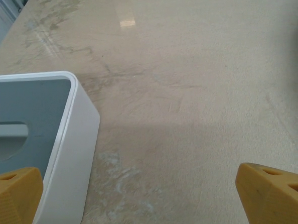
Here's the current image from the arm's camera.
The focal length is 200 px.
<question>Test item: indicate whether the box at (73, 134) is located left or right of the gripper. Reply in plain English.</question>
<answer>The lateral correction needed for the box at (73, 134) is to the left.</answer>
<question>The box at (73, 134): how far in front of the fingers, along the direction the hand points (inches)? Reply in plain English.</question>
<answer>The axial distance from the jaws to the box at (73, 134) is 2.0 inches.</answer>
